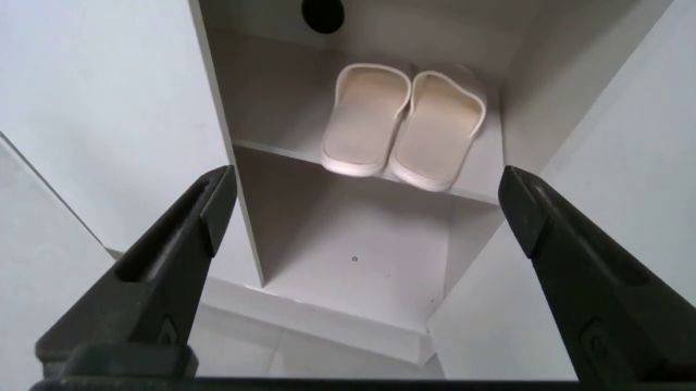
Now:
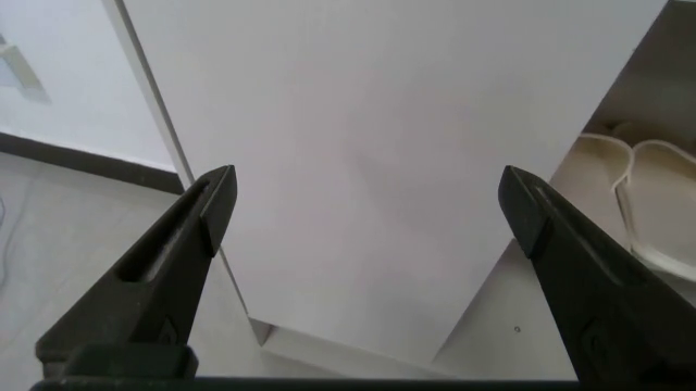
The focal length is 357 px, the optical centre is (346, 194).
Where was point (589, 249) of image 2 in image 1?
on the gripper
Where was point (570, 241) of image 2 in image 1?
on the gripper
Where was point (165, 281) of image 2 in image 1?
on the gripper
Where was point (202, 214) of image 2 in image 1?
on the gripper
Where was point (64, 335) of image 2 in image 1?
on the gripper
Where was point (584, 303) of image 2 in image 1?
on the gripper
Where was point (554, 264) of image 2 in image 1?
on the gripper
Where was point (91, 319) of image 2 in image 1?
on the gripper
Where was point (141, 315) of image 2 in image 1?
on the gripper
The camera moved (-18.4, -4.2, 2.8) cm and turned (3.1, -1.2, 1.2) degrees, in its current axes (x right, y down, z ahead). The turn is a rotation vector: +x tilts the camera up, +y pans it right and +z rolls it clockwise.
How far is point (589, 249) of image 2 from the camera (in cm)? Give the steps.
Same point in image 1: it moves with the camera, so can't triangulate
Depth: about 8.2 cm
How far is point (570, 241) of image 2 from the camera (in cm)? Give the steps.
Same point in image 1: it moves with the camera, so can't triangulate
Depth: about 8.6 cm
